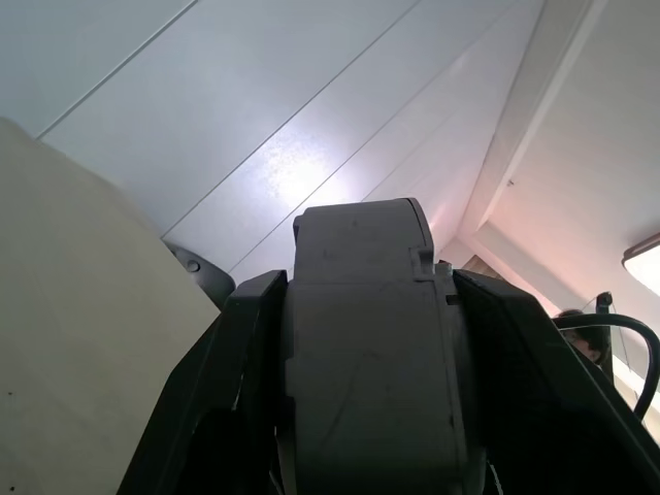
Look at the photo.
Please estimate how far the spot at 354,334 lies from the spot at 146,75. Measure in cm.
about 75.0 cm
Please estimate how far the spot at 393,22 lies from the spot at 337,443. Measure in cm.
about 108.4 cm
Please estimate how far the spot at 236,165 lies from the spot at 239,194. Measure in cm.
about 10.8 cm
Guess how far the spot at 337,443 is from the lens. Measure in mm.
about 67 mm
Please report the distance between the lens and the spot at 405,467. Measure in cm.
about 6.5 cm
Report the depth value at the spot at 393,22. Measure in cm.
about 96.4 cm
